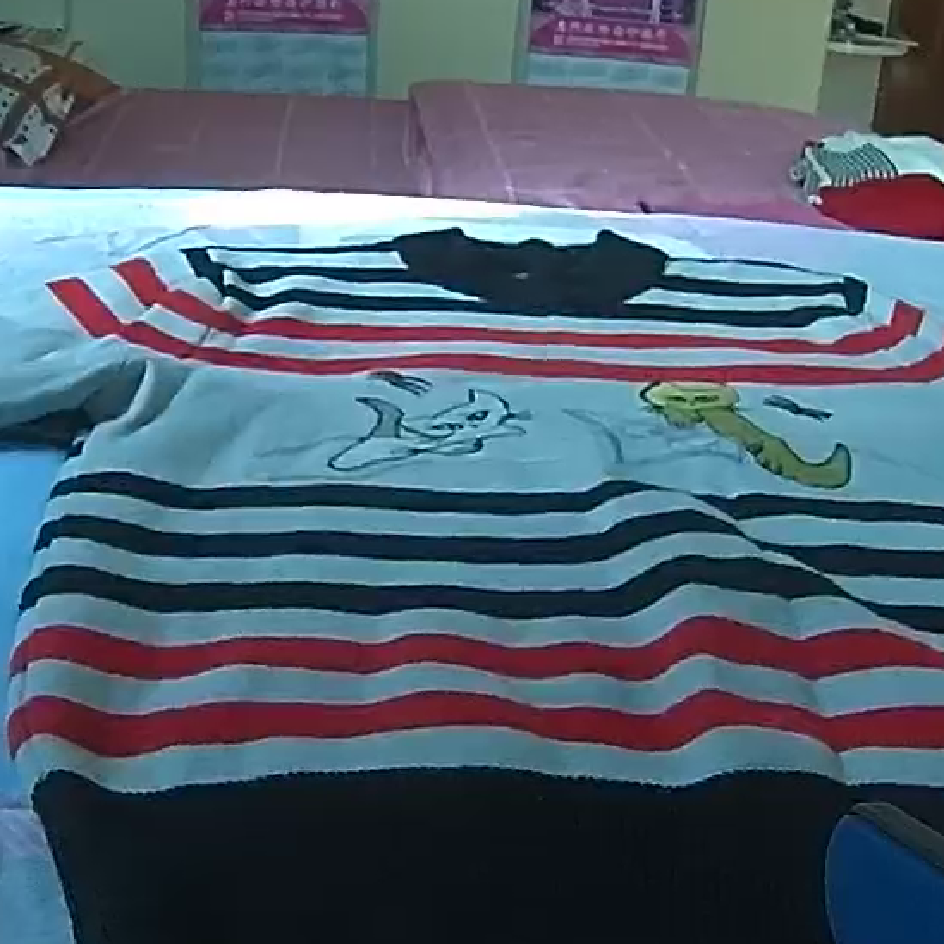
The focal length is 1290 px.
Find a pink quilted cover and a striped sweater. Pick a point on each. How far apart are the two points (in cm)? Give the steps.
Pink quilted cover: pixel (232, 141), depth ≈ 202.3 cm
Striped sweater: pixel (480, 616), depth ≈ 44.1 cm
Offset in the image plane ≈ 72.1 cm
Depth offset = 202.3 - 44.1 = 158.2 cm
Distance = √(offset in the image plane² + depth offset²) = √(72.1² + 158.2²) = 173.9 cm
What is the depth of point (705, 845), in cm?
35.2
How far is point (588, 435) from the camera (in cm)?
56.8
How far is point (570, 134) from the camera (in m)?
2.05
